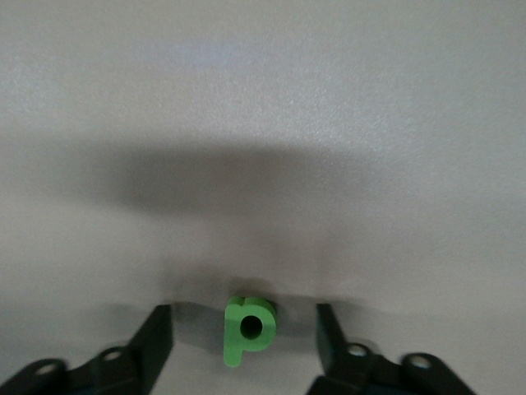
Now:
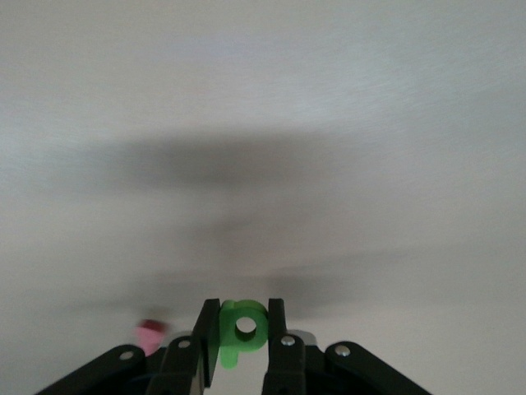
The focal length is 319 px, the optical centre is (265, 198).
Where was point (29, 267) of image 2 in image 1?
out of view
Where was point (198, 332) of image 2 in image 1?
on the gripper
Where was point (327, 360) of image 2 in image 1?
on the gripper
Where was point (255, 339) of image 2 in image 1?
moved
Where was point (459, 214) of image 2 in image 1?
[88, 149]
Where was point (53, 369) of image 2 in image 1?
out of view
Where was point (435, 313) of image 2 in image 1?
[42, 269]
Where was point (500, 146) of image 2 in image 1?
[147, 78]
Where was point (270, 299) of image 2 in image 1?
on the gripper
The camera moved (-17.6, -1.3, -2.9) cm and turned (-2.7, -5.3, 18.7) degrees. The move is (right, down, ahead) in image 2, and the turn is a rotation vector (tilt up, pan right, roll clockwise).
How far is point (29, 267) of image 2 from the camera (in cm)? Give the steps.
Same point in image 1: out of view, so can't triangulate
Depth ≈ 19.1 cm
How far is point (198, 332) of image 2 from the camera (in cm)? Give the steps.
Same point in image 1: it moves with the camera, so can't triangulate
Depth ≈ 12.6 cm
